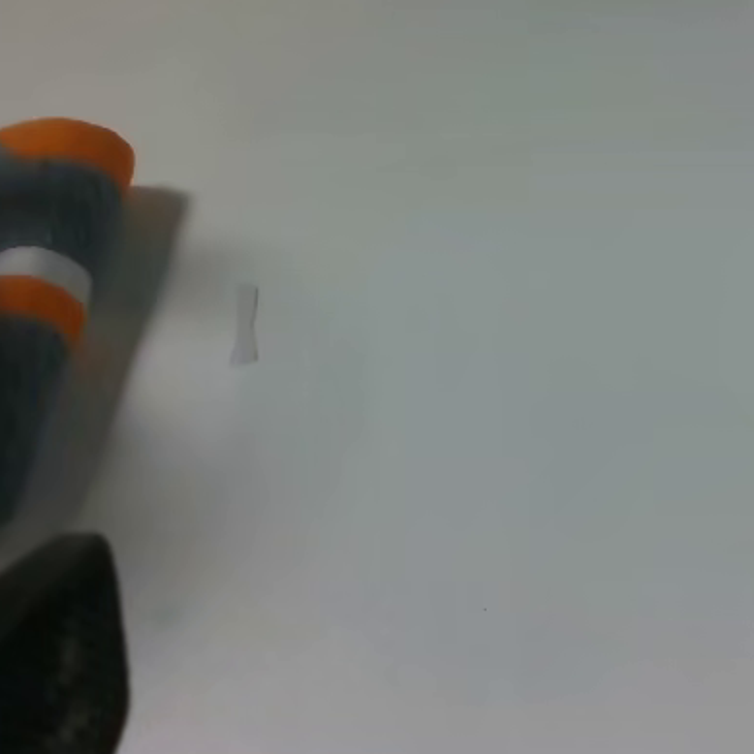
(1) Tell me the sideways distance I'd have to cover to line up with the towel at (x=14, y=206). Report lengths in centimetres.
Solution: For the towel at (x=14, y=206): 20.2 cm to the left.
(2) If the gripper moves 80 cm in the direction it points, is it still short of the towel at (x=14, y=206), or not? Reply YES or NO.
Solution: NO
